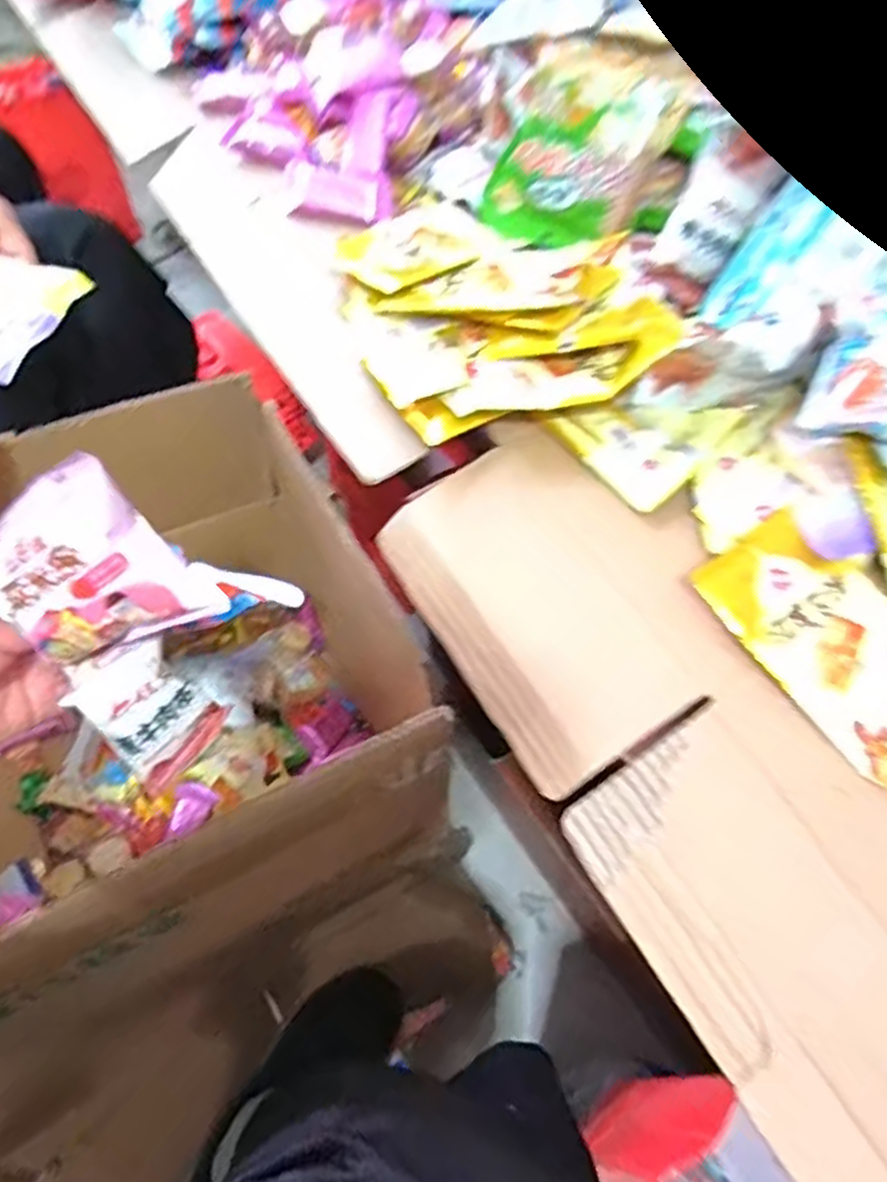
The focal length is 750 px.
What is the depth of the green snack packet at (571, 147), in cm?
58.3
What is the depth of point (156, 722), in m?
0.451
